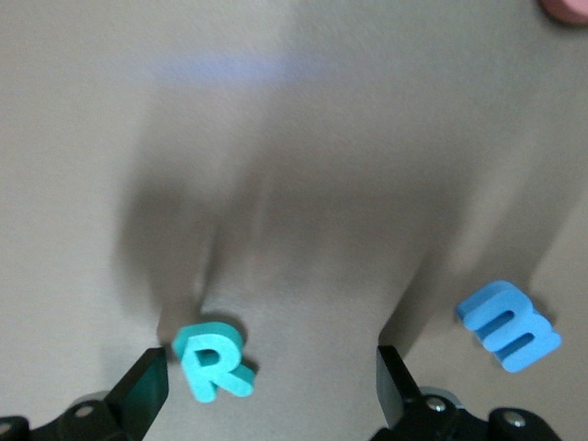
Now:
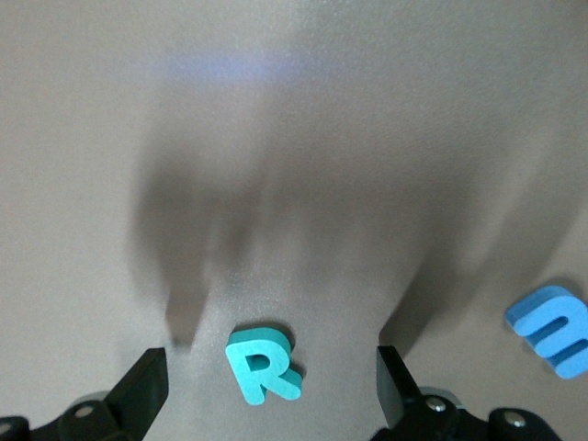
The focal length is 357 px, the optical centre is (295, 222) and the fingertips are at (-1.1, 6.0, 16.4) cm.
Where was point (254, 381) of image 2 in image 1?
[204, 377]
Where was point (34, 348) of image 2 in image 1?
out of view
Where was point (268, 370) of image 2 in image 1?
[218, 366]
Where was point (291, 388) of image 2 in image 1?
[243, 384]
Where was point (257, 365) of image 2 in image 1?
[207, 360]
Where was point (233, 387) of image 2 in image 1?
[185, 383]
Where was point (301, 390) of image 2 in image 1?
[253, 387]
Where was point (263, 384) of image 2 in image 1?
[213, 380]
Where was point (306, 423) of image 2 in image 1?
[259, 421]
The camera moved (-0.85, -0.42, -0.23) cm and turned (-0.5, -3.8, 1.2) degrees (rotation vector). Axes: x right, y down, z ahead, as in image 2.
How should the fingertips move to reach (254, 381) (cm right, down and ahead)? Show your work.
Match in image 1: (204, 377)
Lens distortion: small
Corrected for the turn = (204, 377) rotated by (0.5, 3.8, -1.2) degrees = (232, 373)
Disparity in x = 232 - 254 = -22 px
Pixels from centre = 232 - 295 = -63 px
Depth = (focal length * move right - pixels from centre * move ahead) / disparity = (357 * (-0.85) - (-63) * (-0.23)) / (-22) = (-303.45 - 14.49) / (-22) = -317.94 / (-22) = 14.5 cm
Right of the camera = (x - centre x) * depth / focal length = (254 - 295) * 14.5 / 357 = -1.7 cm
Down from the camera = (y - centre y) * depth / focal length = (381 - 222) * 14.5 / 357 = 6.5 cm
From the fingertips = (right, down, depth) - fingertips = (-1.7, 6.5, 14.5) - (-1.1, 6.0, 16.4) = (-0.6, 0.5, -1.9) cm
If I closed now, would that point be between the fingertips? yes
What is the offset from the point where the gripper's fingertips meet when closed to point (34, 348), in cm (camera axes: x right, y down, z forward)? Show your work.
Match in image 1: out of view, so can't triangulate
Estimated depth: about 16.0 cm
Right of the camera: about -11.9 cm
Down from the camera: about 5.8 cm
From the fingertips = (right, down, depth) - fingertips = (-11.9, 5.8, 16.0) - (-1.1, 6.0, 16.4) = (-10.8, -0.2, -0.4) cm
If I closed now, would that point be between the fingertips? no
